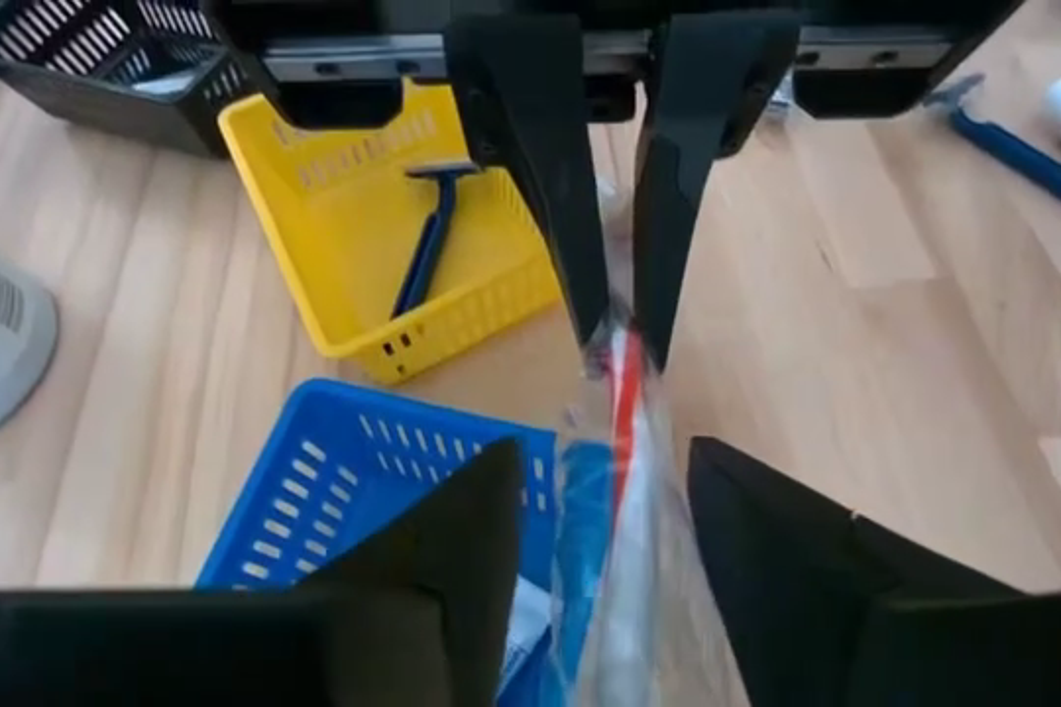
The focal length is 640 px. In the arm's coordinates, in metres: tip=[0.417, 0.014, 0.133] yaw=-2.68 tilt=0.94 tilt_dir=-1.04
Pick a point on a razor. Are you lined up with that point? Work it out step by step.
Razor: pixel (433, 234)
Going straight down, the gripper lands at: (619, 627)
Offset right in the image ~ -0.078 m
Offset up in the image ~ 0.168 m
Image right, in the arm's axes = (cos(yaw), sin(yaw)) = (cos(-2.68), sin(-2.68)) = (-0.895, -0.445)
Image up, in the arm's axes = (-sin(yaw), cos(yaw)) = (0.445, -0.895)
Move = offset right * image right + offset up * image up = -0.078 * (-0.895, -0.445) + 0.168 * (0.445, -0.895) = (0.145, -0.116) m
Goal = tip + move = (0.417, 0.014) + (0.145, -0.116) = (0.562, -0.102) m
Length of the move = sqrt(0.145**2 + (-0.116)**2) = 0.186 m
Lined up (within 0.02 m)? 0.186 >= 0.02, so no
